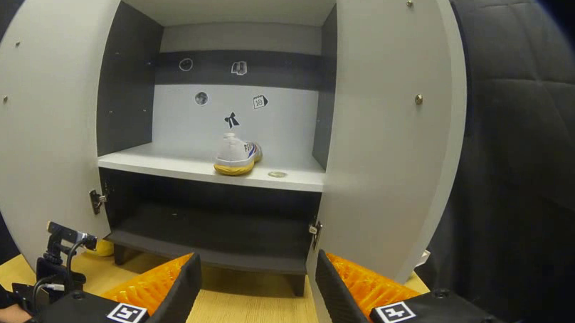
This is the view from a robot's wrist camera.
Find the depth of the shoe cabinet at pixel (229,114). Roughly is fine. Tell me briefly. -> Roughly 603 mm from the viewpoint.
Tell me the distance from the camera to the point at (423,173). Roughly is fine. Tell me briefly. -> 138 mm or so.
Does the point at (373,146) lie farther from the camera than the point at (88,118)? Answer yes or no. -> No
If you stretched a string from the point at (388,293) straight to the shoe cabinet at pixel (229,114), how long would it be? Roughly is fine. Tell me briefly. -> Roughly 600 mm in a straight line.
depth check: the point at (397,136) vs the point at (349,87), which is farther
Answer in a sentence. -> The point at (349,87) is further away.
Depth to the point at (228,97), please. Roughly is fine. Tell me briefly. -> 591 mm, roughly.
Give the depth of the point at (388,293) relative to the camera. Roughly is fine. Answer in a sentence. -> It's about 88 mm away.
